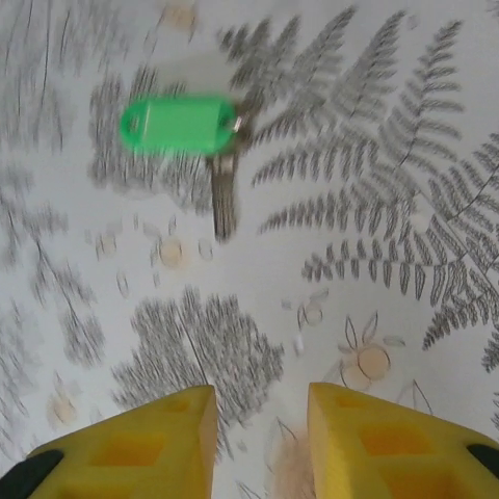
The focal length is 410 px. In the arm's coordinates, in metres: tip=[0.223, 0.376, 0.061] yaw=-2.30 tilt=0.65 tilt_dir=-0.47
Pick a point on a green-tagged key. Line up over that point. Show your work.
Green-tagged key: at (177, 125)
Spot straight below the gripper: (287, 378)
Gap right in the image ≈ -0.039 m
Gap up in the image ≈ 0.093 m
Image right, in the arm's axes = (cos(yaw), sin(yaw)) = (cos(-2.30), sin(-2.30)) = (-0.666, -0.746)
Image up, in the arm's axes = (-sin(yaw), cos(yaw)) = (0.746, -0.666)
Move = gap right · image right + gap up · image up = -0.039 · (-0.666, -0.746) + 0.093 · (0.746, -0.666) = (0.095, -0.033) m
Target = tip + move = (0.223, 0.376) + (0.095, -0.033) = (0.318, 0.343) m
Distance to move = √(0.095² + (-0.033)²) = 0.101 m
Already lined up (within 0.02 m)? 0.101 ≥ 0.02, so no
